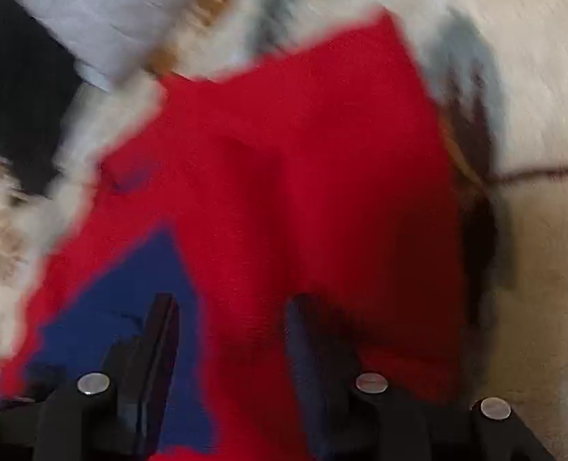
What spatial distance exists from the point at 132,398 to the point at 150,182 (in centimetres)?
19.7

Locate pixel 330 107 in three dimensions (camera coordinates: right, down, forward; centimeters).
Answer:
(1.8, -4.5, 15.2)

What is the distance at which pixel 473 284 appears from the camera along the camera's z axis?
0.391 ft

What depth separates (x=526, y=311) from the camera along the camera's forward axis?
0.343ft

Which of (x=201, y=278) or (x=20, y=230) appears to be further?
(x=20, y=230)

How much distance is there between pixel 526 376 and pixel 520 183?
0.06 m

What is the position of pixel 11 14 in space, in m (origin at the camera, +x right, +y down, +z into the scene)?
(-0.326, -0.260, 0.381)

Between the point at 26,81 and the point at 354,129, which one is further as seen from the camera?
the point at 26,81

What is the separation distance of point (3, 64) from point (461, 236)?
53.4cm

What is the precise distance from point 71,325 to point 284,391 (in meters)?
0.21

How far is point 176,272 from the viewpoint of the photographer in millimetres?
205

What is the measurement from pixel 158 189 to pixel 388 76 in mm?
156

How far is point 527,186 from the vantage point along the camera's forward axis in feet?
0.37

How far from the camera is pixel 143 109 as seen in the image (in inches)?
12.43

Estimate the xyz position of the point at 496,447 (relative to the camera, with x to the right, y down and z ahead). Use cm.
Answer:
(4.0, 4.0, 6.3)

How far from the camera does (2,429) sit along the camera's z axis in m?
0.06

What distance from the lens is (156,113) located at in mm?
265

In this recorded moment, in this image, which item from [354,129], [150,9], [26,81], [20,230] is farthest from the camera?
[20,230]

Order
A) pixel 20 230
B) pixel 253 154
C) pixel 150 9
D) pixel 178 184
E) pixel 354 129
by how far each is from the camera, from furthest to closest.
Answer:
1. pixel 20 230
2. pixel 150 9
3. pixel 178 184
4. pixel 253 154
5. pixel 354 129

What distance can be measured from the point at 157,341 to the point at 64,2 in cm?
30.3

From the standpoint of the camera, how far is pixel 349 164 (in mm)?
140

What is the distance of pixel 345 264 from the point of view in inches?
5.21

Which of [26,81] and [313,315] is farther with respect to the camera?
[26,81]
